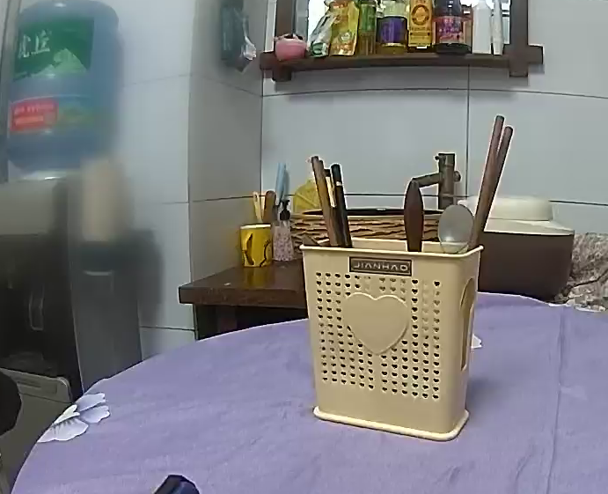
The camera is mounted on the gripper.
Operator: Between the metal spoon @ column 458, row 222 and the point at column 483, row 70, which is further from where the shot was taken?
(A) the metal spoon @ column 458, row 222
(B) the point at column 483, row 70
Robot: B
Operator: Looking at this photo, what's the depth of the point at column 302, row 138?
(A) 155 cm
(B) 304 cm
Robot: A
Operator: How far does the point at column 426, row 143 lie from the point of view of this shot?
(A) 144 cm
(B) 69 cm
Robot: A
